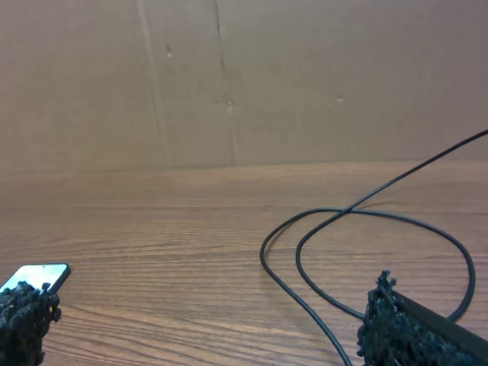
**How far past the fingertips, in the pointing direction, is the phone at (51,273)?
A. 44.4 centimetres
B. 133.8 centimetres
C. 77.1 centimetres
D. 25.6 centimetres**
D

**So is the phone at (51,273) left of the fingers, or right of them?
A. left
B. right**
A

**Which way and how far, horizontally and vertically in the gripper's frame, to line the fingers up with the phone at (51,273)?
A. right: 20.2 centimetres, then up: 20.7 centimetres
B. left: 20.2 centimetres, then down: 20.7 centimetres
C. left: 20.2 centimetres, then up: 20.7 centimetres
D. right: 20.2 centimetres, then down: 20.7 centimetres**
B

